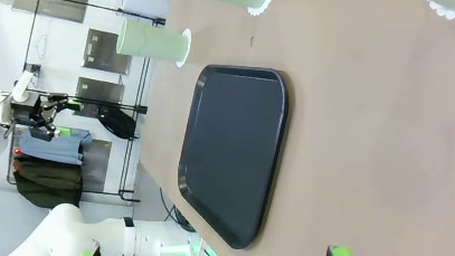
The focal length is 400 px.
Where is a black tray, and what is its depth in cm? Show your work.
Position in the image: (238, 113)
Edges: (214, 228), (248, 67)
Apparent size = sqrt((248 - 214)**2 + (228 - 67)**2) = 165 px
Real size ~ 26.6 cm
Distance from the camera = focal length * real size / apparent size = 400 * 26.6 / 165 = 64.5 cm
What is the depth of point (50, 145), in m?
4.05
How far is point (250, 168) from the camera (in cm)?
59.0
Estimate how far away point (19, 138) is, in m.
4.01
